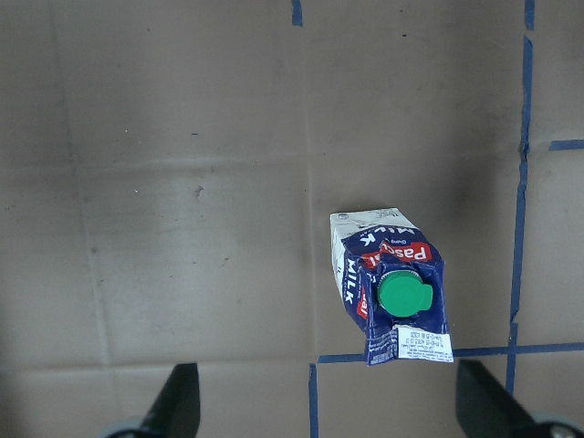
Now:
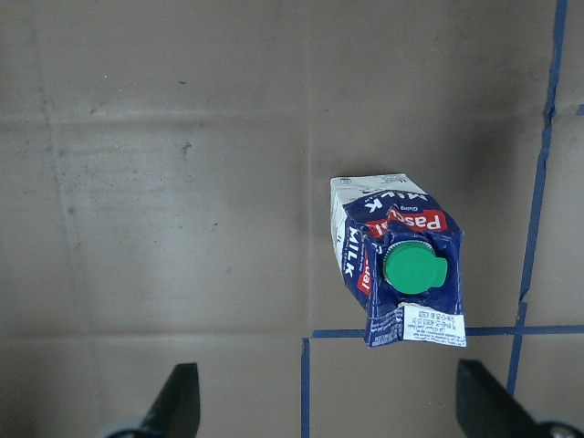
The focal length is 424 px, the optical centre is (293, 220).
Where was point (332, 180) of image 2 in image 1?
[331, 215]
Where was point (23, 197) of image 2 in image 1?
[51, 240]
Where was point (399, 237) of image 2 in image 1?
[390, 267]
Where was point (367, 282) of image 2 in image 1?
[365, 308]
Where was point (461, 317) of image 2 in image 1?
[447, 335]
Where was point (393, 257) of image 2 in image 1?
[386, 285]
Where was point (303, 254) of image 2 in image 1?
[307, 284]
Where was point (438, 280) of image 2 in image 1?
[425, 304]
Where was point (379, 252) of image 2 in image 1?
[373, 281]
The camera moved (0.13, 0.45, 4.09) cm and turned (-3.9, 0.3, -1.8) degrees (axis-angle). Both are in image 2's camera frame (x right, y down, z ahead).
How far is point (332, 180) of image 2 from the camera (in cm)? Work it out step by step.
Match in image 1: (331, 215)
Lens distortion: small
Without the rotation = (331, 215) rotated by (3.9, -0.3, 1.8) degrees = (329, 187)
Shift in y = 187 - 180 = 7 px, too small to triangulate
Estimated depth ~ 40.8 cm
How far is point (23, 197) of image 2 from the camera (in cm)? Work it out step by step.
Match in image 1: (51, 240)
Lens distortion: small
Without the rotation = (51, 240) rotated by (3.9, -0.3, 1.8) degrees = (48, 203)
Shift in x = 48 - 23 = 25 px
Pixels from centre = 48 - 293 = -245 px
Depth = (focal length * move right - pixels from centre * move ahead) / shift = (424 * 0.13 - (-245) * 4.09) / 25 = (55.12 - (-1002.05)) / 25 = 1057.17 / 25 = 42.3 cm
